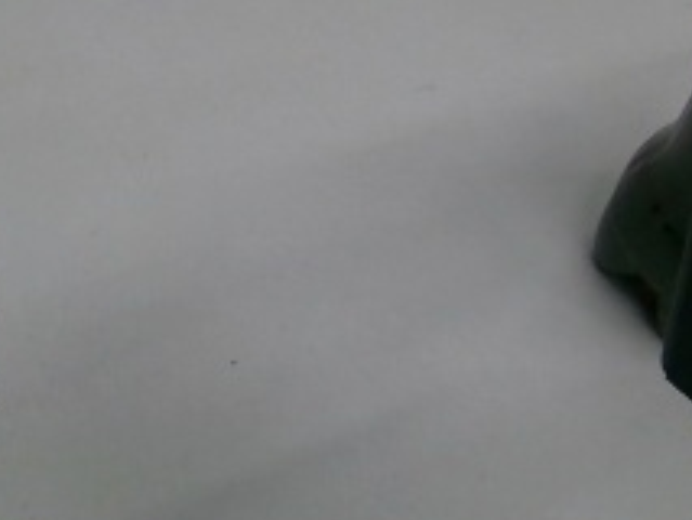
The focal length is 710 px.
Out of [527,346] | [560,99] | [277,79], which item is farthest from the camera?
[560,99]

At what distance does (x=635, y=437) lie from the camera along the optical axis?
189 mm

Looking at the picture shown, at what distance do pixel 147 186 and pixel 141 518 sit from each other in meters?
0.09

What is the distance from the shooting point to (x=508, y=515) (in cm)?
17.2

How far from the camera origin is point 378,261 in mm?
199

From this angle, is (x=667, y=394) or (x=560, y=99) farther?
(x=560, y=99)

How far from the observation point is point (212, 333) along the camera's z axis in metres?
0.18

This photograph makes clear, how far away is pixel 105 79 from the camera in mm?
212

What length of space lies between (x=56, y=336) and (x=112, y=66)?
9.2 cm

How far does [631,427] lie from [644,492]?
0.053 ft

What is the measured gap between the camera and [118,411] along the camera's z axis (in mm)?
163

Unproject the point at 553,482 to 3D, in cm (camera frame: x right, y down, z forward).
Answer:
(5.0, 5.4, 17.8)

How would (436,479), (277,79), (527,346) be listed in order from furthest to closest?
(277,79) > (527,346) > (436,479)

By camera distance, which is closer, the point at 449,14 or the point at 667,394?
the point at 667,394

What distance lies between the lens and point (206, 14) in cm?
23.4

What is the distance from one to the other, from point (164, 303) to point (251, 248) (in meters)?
0.03

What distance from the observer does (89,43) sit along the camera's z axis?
0.22 metres

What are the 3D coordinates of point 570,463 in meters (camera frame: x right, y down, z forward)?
(0.055, 0.050, 0.181)

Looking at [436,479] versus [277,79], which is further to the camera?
[277,79]

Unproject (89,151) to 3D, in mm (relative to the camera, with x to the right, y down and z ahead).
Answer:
(-75, -32, 197)

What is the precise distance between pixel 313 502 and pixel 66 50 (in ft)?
0.51

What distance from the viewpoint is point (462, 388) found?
18.5 cm

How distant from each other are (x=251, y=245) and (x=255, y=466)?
60mm
